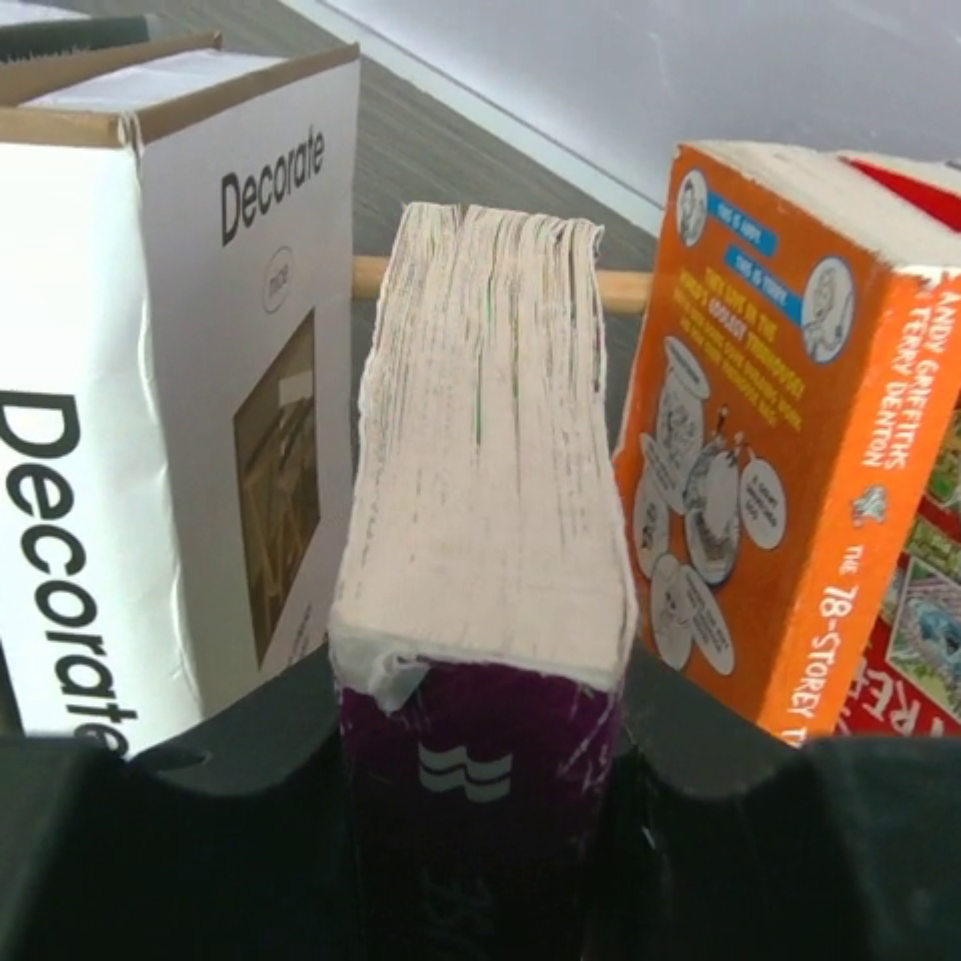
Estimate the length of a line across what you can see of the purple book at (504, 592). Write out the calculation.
Actual span ≈ 2.7 cm
Opposite edges: (341, 572), (635, 609)
Span in pixels = √((635 - 341)² + (609 - 572)²) = 296 px
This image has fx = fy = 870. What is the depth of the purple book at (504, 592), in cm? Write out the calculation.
Distance from the camera = focal length · actual span / span in pixels = 870 · 2.7 / 296 = 7.9 cm
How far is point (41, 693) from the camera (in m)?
0.173
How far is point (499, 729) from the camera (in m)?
0.075
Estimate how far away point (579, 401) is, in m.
0.102
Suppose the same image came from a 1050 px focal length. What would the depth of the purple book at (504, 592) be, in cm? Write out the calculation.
Distance from the camera = focal length · actual span / span in pixels = 1050 · 2.7 / 296 = 9.6 cm
